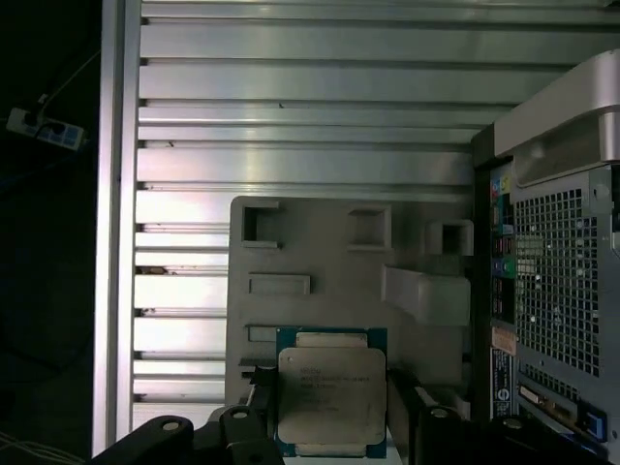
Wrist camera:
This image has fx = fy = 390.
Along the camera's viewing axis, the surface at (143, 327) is 14.0 in out.
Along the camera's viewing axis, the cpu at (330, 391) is 6.0 in out.
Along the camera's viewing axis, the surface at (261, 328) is 13.4 in out.
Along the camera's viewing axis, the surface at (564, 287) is 9.6 in out.
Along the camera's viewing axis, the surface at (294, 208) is 13.9 in out.
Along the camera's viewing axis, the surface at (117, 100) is 14.3 in out.
